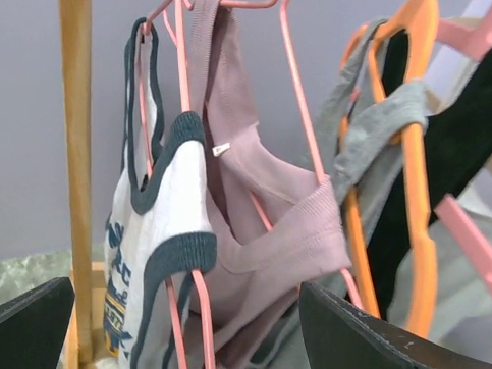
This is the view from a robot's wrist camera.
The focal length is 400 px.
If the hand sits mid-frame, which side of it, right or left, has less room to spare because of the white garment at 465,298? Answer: right
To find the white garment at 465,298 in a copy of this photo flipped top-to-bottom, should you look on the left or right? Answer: right
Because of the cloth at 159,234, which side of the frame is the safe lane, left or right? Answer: right
